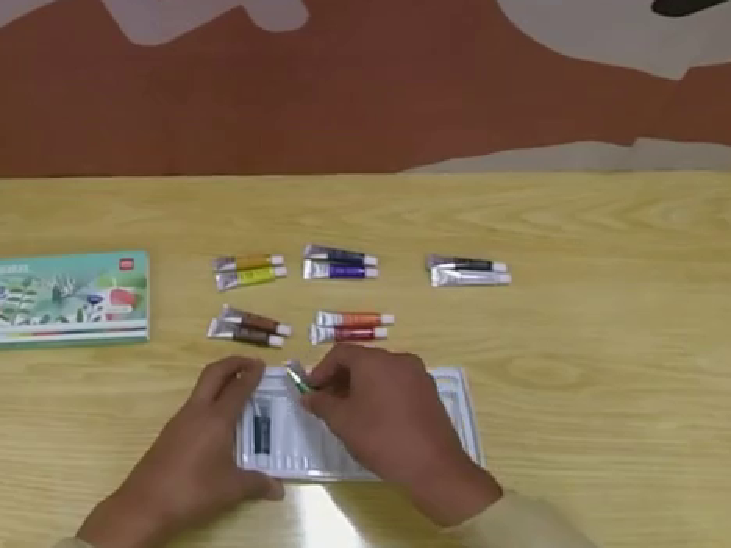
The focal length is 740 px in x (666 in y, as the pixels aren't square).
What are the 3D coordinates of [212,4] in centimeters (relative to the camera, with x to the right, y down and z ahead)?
(-10.9, -22.2, 52.3)

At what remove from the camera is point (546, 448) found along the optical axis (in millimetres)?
645

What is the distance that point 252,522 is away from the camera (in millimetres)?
585

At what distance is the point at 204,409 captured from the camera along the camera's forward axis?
1.852 ft

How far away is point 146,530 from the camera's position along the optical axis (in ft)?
1.588

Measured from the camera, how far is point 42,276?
0.650 metres

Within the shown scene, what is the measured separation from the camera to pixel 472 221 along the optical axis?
741mm

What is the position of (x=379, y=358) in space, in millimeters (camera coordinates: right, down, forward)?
(7, 62, 533)

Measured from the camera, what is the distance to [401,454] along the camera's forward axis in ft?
1.615

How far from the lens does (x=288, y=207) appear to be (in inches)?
28.70

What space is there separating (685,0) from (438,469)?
0.400 m

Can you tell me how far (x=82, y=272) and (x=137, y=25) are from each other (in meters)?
0.265

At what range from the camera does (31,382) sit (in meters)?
0.617

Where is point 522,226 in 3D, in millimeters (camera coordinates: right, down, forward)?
(137, -52, 743)
